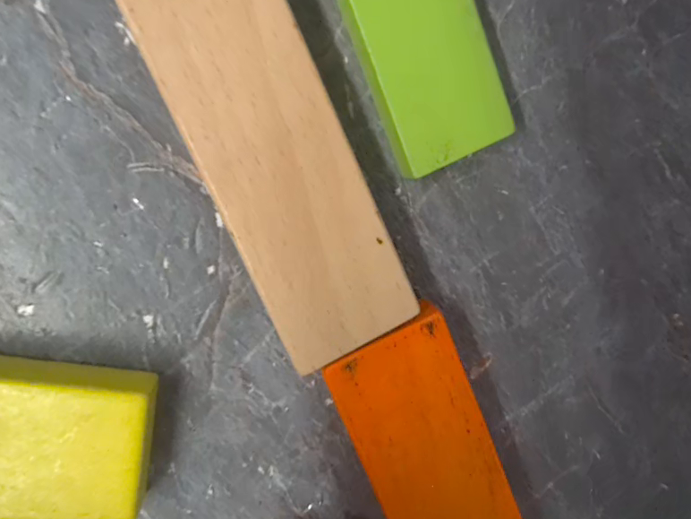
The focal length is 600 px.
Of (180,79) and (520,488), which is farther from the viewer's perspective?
(520,488)

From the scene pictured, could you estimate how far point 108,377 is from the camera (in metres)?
0.134

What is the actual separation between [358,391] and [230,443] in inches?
1.45

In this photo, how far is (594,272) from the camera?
0.502ft

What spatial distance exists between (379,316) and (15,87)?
90 millimetres

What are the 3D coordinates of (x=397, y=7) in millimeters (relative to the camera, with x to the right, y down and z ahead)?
(11, -50, 126)

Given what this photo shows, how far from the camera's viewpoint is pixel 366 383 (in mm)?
135

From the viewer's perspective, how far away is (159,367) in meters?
0.143

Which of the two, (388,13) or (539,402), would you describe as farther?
(539,402)

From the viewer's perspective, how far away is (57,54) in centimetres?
13.0

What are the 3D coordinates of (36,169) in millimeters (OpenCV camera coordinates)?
(-67, -18, 133)

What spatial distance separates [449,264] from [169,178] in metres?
0.069

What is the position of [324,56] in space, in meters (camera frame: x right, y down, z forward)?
(-0.005, -0.044, 0.138)

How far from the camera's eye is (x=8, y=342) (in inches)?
5.44

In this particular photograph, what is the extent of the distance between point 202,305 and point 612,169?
0.348 ft

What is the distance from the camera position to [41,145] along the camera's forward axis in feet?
0.435

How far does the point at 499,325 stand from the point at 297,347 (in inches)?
2.12

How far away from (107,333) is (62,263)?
0.70 inches

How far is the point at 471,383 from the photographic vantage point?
15.4 cm

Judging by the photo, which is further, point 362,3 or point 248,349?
point 248,349

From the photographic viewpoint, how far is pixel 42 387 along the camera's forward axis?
12.6cm
